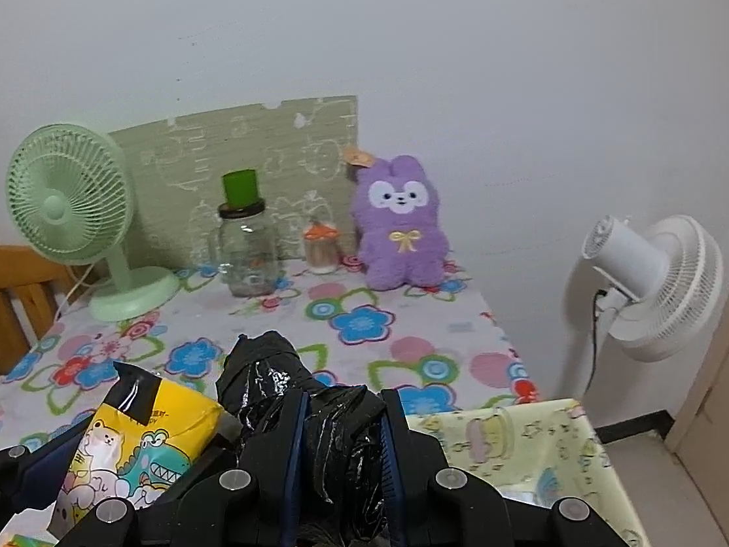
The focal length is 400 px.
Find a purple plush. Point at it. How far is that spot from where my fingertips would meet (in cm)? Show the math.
Where the fingertips would meet: at (343, 411), depth ≈ 12.9 cm
Purple plush: at (403, 246), depth ≈ 57.2 cm
Ahead = object depth − fingertip depth = 57.2 − 12.9 = 44.3 cm
Right of the fingertips ≈ 8.9 cm
Down from the fingertips ≈ -11.5 cm
Straight-line distance = √(ahead² + right² + down²) = √(44.3² + 8.9² + (-11.5)²) = 46.6 cm
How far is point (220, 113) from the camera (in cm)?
60.5
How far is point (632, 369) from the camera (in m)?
0.912
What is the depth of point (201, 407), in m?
0.117
